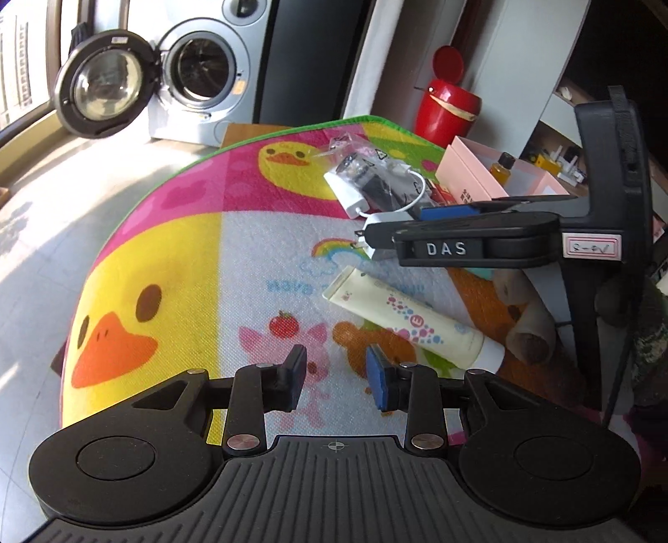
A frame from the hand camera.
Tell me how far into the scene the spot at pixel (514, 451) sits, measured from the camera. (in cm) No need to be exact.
5 centimetres.

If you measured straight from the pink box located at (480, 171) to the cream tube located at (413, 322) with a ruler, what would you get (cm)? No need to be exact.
21 centimetres.

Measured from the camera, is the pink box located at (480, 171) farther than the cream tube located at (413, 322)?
Yes.

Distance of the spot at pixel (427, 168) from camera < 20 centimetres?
No.

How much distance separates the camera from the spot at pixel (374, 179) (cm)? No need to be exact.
26 centimetres.

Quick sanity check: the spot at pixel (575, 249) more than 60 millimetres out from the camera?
Yes.

